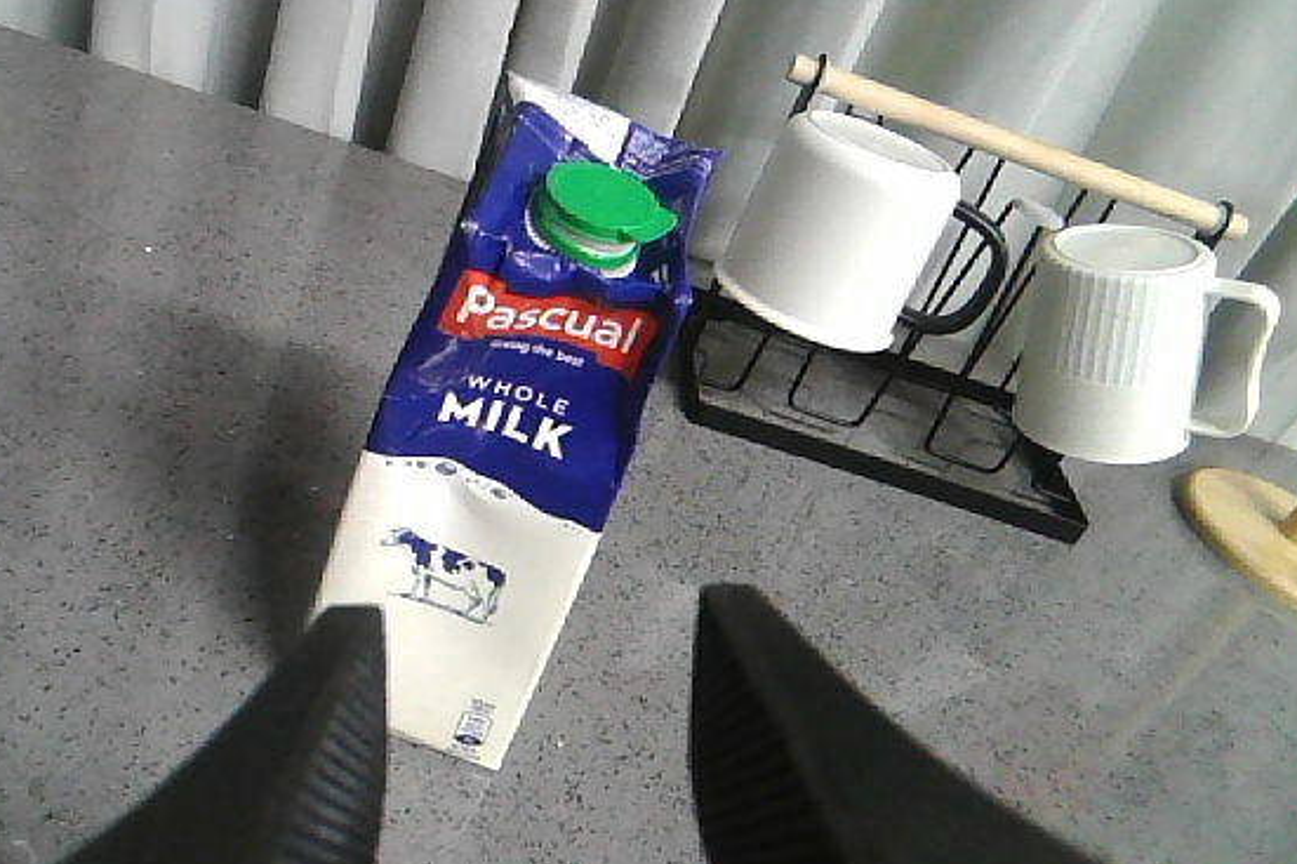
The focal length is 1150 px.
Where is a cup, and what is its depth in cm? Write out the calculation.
Position in the image: (1119, 297)
Edges: (1116, 462), (1171, 231)
Size in pixels = sqrt((1171 - 1116)^2 + (462 - 231)^2) = 237 px
Physical size ≈ 11.7 cm
Distance from the camera = focal length * physical size / size in pixels = 1150 * 11.7 / 237 = 56.8 cm
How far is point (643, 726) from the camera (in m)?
0.42
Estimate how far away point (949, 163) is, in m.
0.61
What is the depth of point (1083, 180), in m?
0.59
